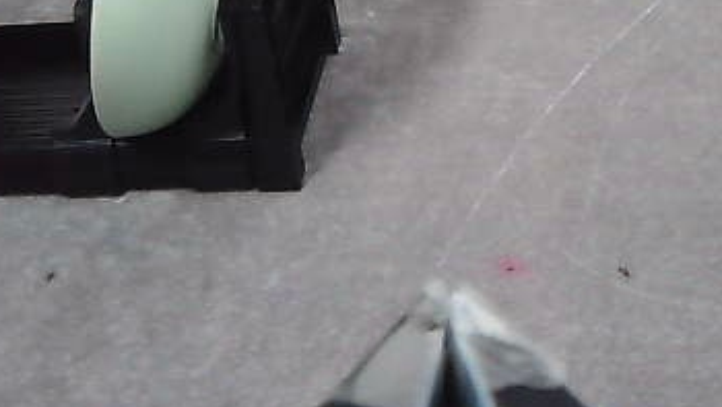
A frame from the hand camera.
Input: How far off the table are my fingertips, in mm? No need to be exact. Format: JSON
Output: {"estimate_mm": 115}
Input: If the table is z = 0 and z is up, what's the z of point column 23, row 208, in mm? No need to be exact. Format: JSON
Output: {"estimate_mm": 0}
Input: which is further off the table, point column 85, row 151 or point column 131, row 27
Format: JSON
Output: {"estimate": "point column 131, row 27"}
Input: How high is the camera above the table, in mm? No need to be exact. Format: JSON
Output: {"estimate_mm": 213}
